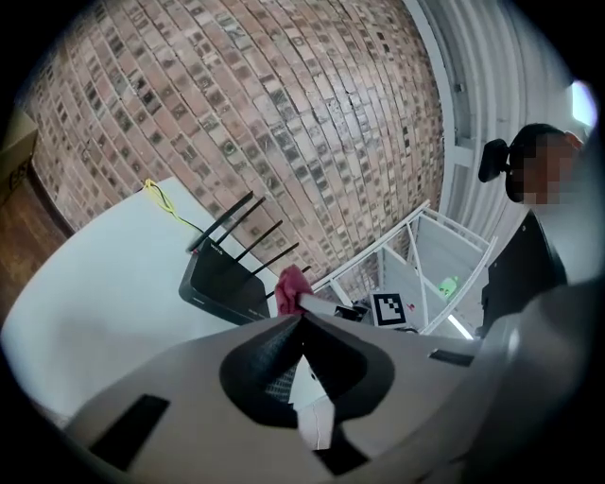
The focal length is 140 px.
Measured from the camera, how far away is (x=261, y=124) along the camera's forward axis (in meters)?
0.414

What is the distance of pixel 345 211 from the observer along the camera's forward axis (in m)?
0.755

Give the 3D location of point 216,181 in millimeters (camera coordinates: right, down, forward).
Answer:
(-319, -226, 463)

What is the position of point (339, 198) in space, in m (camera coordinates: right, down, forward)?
(0.189, -0.218, 0.699)

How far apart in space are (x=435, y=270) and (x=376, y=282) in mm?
618

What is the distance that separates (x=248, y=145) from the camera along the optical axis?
0.438 meters

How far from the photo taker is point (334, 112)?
1.523ft

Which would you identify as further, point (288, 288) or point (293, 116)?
point (293, 116)

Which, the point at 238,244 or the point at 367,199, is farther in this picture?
the point at 367,199

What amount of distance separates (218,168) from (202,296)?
442 millimetres

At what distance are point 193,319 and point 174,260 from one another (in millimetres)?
133

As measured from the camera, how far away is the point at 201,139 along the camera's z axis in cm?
36.8

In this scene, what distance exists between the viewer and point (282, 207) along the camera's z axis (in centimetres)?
61.7

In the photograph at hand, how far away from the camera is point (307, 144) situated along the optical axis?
50.8 centimetres

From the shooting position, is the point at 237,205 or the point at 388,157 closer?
the point at 237,205

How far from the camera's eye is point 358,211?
0.789m

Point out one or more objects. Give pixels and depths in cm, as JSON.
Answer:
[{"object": "router", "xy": [222, 285], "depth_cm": 29.5}]

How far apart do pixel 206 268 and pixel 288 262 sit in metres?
0.547
